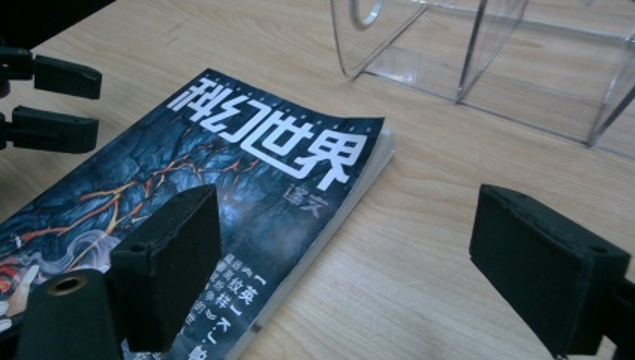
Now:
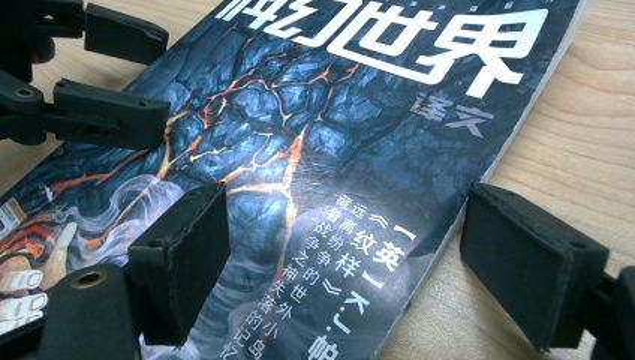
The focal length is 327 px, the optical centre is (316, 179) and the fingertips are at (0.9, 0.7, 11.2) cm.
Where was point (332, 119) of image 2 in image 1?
[233, 199]
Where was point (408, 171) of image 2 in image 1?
[271, 239]
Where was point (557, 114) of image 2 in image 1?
[374, 206]
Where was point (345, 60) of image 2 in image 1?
[250, 156]
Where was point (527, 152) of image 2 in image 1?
[352, 230]
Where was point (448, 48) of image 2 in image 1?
[315, 153]
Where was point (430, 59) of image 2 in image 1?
[303, 160]
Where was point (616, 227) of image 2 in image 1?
[386, 281]
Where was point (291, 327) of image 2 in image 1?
[181, 340]
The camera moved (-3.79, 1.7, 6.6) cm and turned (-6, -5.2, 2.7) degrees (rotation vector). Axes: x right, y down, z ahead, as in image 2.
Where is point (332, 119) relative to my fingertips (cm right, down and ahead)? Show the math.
In image 1: (233, 199)
Lens distortion: small
Corrected for the turn = (233, 199) rotated by (6, 5.2, -2.7) degrees = (264, 168)
Parallax in x = 264 - 332 = -68 px
Pixels from centre = 264 - 316 = -52 px
Depth = (focal length × move right - pixels from centre × move ahead) / parallax = (327 × (-3.79) - (-52) × 6.6) / (-68) = (-1239.33 - (-343.2)) / (-68) = -896.13 / (-68) = 13.2 cm
Right of the camera = (x - centre x) × depth / focal length = (332 - 316) × 13.2 / 327 = 0.6 cm
Down from the camera = (y - centre y) × depth / focal length = (119 - 179) × 13.2 / 327 = -2.4 cm
From the fingertips = (right, down, depth) - fingertips = (0.6, -2.4, 13.2) - (0.9, 0.7, 11.2) = (-0.3, -3.1, 2.0) cm
Between the fingers? no
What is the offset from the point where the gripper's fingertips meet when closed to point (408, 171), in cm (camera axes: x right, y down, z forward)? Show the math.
In image 1: (271, 239)
Lens distortion: small
Corrected for the turn = (271, 239) rotated by (6, 5.2, -2.7) degrees = (303, 205)
Parallax in x = 303 - 408 = -105 px
Pixels from centre = 303 - 316 = -13 px
Depth = (focal length × move right - pixels from centre × move ahead) / parallax = (327 × (-3.79) - (-13) × 6.6) / (-105) = (-1239.33 - (-85.8)) / (-105) = -1153.53 / (-105) = 11.0 cm
Right of the camera = (x - centre x) × depth / focal length = (408 - 316) × 11.0 / 327 = 3.1 cm
Down from the camera = (y - centre y) × depth / focal length = (171 - 179) × 11.0 / 327 = -0.3 cm
From the fingertips = (right, down, depth) - fingertips = (3.1, -0.3, 11.0) - (0.9, 0.7, 11.2) = (2.2, -1.0, -0.2) cm
Between the fingers? maybe
